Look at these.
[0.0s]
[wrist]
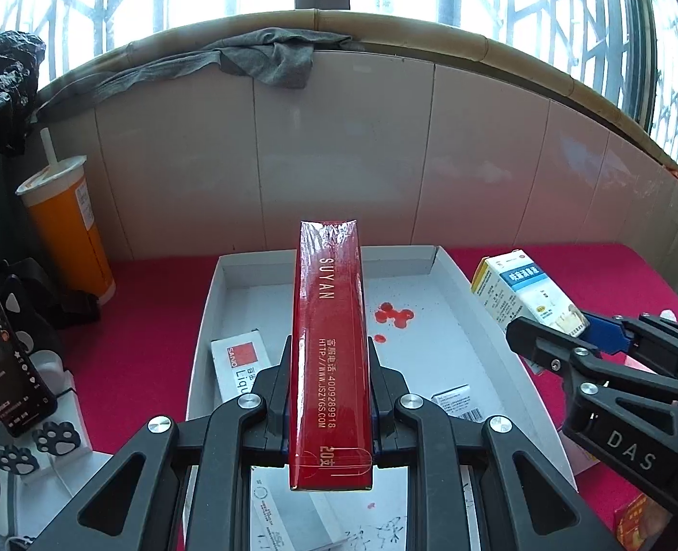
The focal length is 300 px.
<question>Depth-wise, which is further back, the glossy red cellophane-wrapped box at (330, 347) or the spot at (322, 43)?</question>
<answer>spot at (322, 43)</answer>
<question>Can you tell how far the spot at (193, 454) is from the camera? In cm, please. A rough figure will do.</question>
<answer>6</answer>
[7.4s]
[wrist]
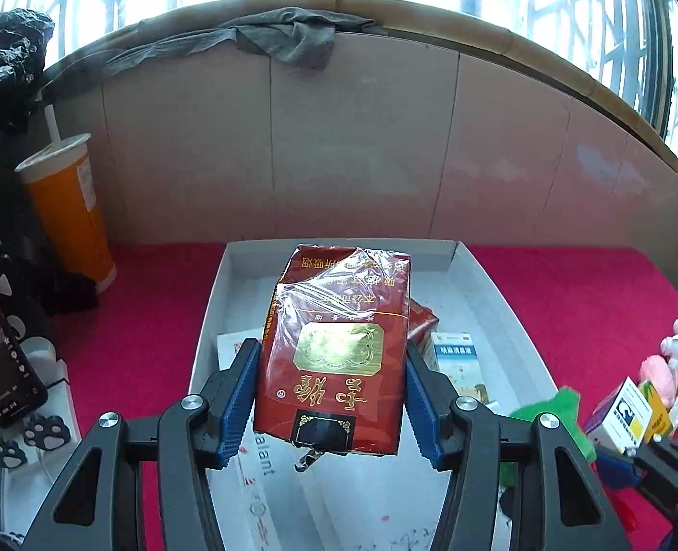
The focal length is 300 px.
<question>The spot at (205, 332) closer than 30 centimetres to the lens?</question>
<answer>yes</answer>
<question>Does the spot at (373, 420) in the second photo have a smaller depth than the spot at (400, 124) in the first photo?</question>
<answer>yes</answer>
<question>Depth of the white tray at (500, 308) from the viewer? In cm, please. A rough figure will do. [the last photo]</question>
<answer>25</answer>
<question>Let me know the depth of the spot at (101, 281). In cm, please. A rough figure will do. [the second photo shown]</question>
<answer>25</answer>
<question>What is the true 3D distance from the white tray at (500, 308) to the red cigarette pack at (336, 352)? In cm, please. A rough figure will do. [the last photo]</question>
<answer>21</answer>
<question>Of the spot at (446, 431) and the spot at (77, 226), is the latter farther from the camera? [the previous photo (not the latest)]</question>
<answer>yes</answer>
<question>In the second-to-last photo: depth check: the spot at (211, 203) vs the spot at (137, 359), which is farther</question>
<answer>spot at (211, 203)</answer>
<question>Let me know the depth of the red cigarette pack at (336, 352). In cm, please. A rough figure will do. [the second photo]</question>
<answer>10</answer>
